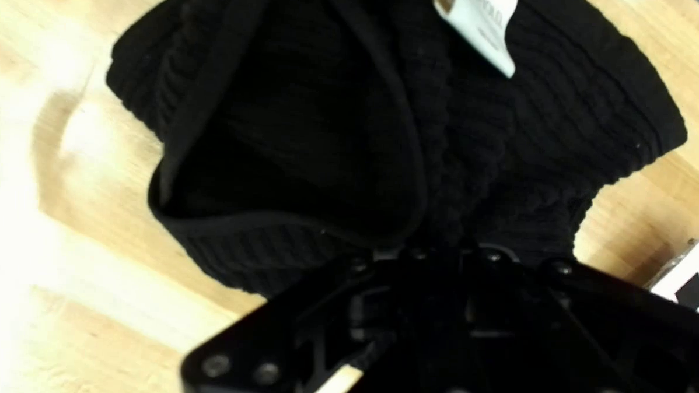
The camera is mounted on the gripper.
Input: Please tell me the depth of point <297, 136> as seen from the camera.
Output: 15.6 centimeters
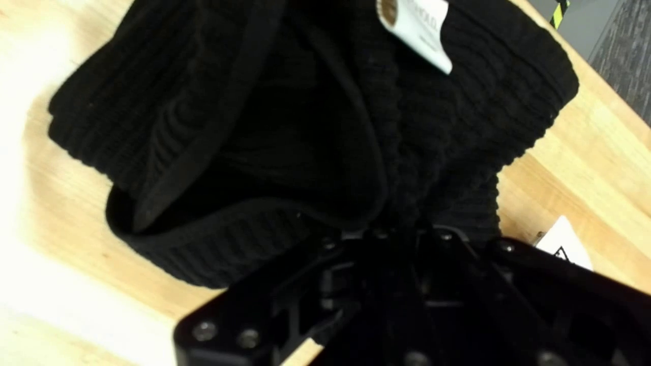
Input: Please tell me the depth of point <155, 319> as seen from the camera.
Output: 20.0 centimeters
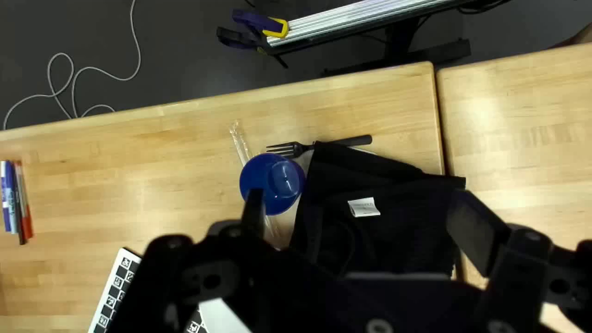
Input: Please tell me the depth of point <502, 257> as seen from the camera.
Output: 9.7 centimeters
